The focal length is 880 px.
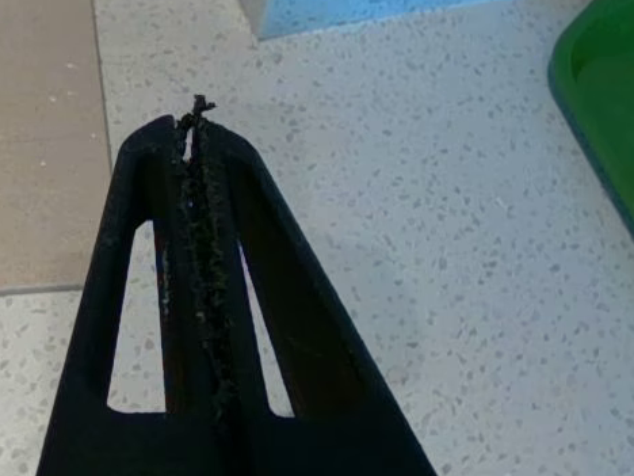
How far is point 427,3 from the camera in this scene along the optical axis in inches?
15.25

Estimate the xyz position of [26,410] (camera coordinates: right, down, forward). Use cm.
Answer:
(-9.5, 5.7, 27.7)

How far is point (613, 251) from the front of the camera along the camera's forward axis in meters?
0.363

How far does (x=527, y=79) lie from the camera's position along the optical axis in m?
0.388

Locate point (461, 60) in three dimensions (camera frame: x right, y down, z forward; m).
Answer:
(0.057, -0.074, 0.384)

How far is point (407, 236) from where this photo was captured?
1.127ft

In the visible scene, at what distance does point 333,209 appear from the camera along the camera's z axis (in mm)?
340

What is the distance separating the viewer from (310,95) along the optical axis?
1.176ft

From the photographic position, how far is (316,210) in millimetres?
338

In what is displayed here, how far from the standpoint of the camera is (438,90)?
1.229 ft

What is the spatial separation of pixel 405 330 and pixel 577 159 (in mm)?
107

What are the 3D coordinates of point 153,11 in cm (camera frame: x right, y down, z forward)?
(-6.8, -9.4, 35.5)

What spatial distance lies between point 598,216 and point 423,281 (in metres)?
0.078

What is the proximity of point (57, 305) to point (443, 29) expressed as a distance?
0.205 m

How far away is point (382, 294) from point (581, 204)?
0.301 ft

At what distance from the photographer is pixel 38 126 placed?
31.7 centimetres

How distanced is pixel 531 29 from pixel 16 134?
22.5 centimetres

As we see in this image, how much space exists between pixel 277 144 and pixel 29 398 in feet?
0.446
